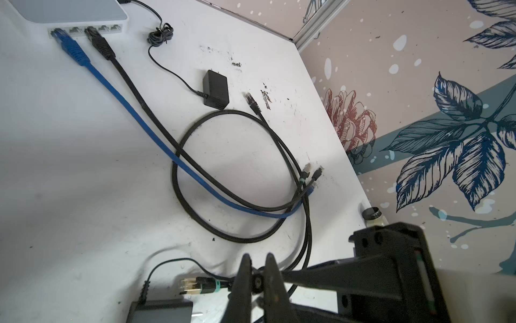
If a detector's box for the switch landed squarely on the gold plug, is the box displaced to the left or right of where it belongs? Right
If the switch and the adapter swapped places, which way would the switch have to move across the image, right or left? Right
If the two vertical halves of the frame changed places, would the adapter be found to the right of the centre line? Yes
Do you agree or disagree: the gripper isn't to the right of the gold plug in the wrist camera image. Disagree
